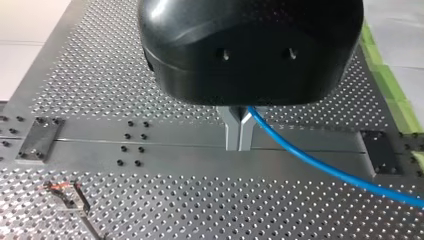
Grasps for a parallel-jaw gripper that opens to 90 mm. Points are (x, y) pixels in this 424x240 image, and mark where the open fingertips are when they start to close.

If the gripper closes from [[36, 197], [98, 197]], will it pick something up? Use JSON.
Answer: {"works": true}

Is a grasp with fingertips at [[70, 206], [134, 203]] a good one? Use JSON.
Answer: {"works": false, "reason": "slips"}

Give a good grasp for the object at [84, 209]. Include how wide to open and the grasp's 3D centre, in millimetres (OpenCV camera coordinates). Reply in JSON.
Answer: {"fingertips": [[35, 202], [100, 193]], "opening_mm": 70, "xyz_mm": [-164, 76, 340]}

